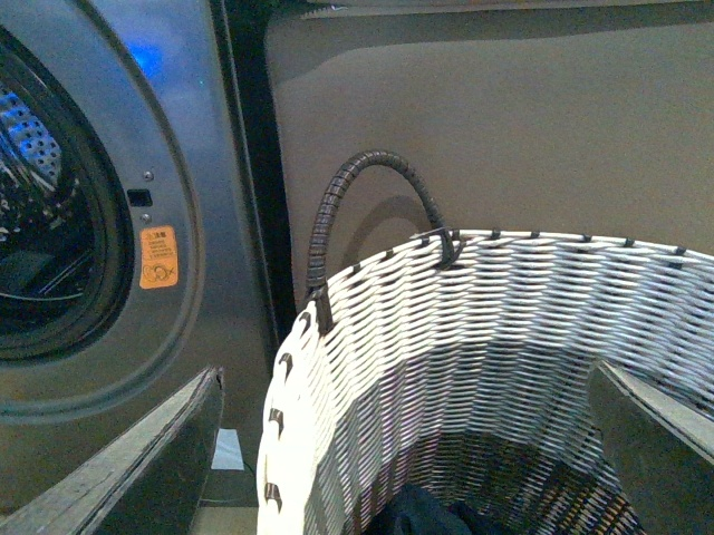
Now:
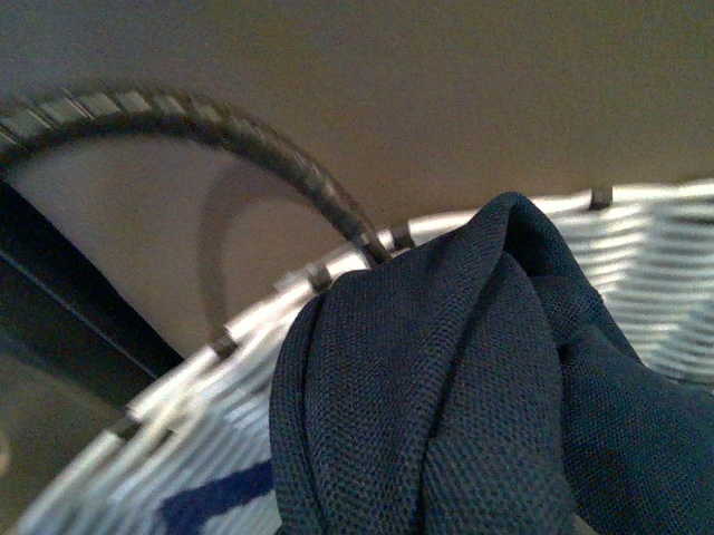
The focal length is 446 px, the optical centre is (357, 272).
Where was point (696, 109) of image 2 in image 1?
[569, 207]
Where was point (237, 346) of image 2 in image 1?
[393, 254]
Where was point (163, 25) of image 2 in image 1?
[391, 140]
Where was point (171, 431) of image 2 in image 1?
[363, 280]
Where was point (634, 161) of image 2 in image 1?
[548, 224]
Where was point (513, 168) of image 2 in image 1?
[501, 219]
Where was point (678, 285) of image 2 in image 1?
[569, 286]
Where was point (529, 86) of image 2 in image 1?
[510, 186]
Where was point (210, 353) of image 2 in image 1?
[384, 253]
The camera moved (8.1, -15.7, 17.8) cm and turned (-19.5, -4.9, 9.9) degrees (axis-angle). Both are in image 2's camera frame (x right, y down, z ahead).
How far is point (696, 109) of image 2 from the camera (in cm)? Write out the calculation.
Match in image 1: (569, 207)
Lens distortion: small
Corrected for the turn = (569, 207) rotated by (19.5, 4.9, -9.9) degrees = (620, -19)
Shift in y = -19 − 109 = -128 px
Pixels from centre = -19 − 272 = -291 px
Depth = (focal length × move down − pixels from centre × move ahead) ÷ shift = (446 × (-15.7) − (-291) × 17.8) ÷ (-128) = (-7002.2 − (-5179.8)) ÷ (-128) = -1822.4 ÷ (-128) = 14.2 cm
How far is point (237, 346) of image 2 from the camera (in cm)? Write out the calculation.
Match in image 1: (393, 254)
Lens distortion: small
Corrected for the turn = (393, 254) rotated by (19.5, 4.9, -9.9) degrees = (418, 83)
Shift in y = 83 − 346 = -263 px
Pixels from centre = 83 − 272 = -189 px
Depth = (focal length × move down − pixels from centre × move ahead) ÷ shift = (446 × (-15.7) − (-189) × 17.8) ÷ (-263) = (-7002.2 − (-3364.2)) ÷ (-263) = -3638 ÷ (-263) = 13.8 cm
